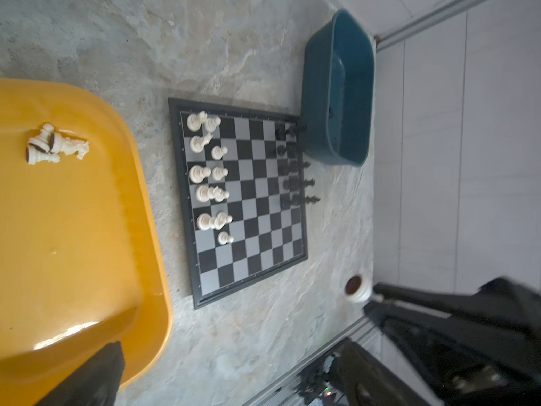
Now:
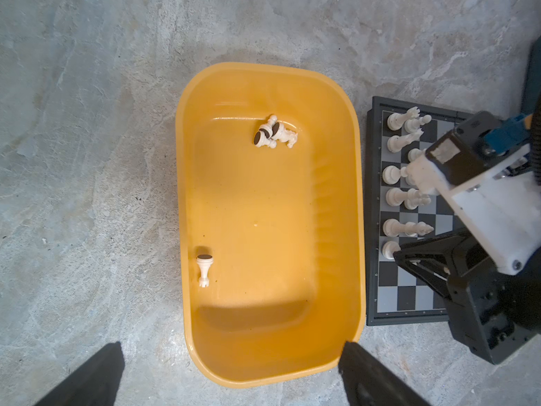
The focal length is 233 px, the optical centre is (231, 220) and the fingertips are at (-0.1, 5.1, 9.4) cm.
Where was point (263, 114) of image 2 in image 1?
[33, 124]
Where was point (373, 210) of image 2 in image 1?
[186, 209]
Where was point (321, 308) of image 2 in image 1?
[145, 312]
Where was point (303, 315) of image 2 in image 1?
[134, 320]
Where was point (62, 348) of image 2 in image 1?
out of view
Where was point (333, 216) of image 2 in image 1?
[137, 227]
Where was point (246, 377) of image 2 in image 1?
out of view
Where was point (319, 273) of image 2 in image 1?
[141, 280]
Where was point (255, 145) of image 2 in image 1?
[28, 162]
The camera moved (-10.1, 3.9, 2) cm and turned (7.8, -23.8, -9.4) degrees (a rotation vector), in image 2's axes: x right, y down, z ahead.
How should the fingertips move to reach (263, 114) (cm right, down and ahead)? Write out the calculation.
Same point in image 1: (33, 124)
Lens distortion: small
Corrected for the turn = (33, 124) rotated by (-7.8, 23.8, 9.4) degrees = (177, 157)
Shift in x = 177 - 263 = -86 px
Pixels from centre = 177 - 231 = -54 px
Depth = (focal length * move right - pixels from centre * move ahead) / shift = (233 * (-10.1) - (-54) * 2) / (-86) = (-2353.3 - (-108)) / (-86) = -2245.3 / (-86) = 26.1 cm
Right of the camera: about 3.6 cm
Down from the camera: about -11.1 cm
Offset = (right, down, depth) - fingertips = (3.6, -11.1, 26.1) - (-0.1, 5.1, 9.4) = (3.7, -16.2, 16.7) cm
Between the fingers? no
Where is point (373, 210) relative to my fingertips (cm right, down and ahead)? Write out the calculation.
Same point in image 1: (186, 209)
Lens distortion: small
Corrected for the turn = (186, 209) rotated by (-7.8, 23.8, 9.4) degrees = (284, 242)
Shift in x = 284 - 373 = -89 px
Pixels from centre = 284 - 231 = 53 px
Depth = (focal length * move right - pixels from centre * move ahead) / shift = (233 * (-10.1) - 53 * 2) / (-89) = (-2353.3 - 106) / (-89) = -2459.3 / (-89) = 27.6 cm
Right of the camera = (x - centre x) * depth / focal length = (373 - 231) * 27.6 / 233 = 16.8 cm
Down from the camera = (y - centre y) * depth / focal length = (210 - 220) * 27.6 / 233 = -1.2 cm
Offset = (right, down, depth) - fingertips = (16.8, -1.2, 27.6) - (-0.1, 5.1, 9.4) = (16.9, -6.3, 18.2) cm
Between the fingers? no
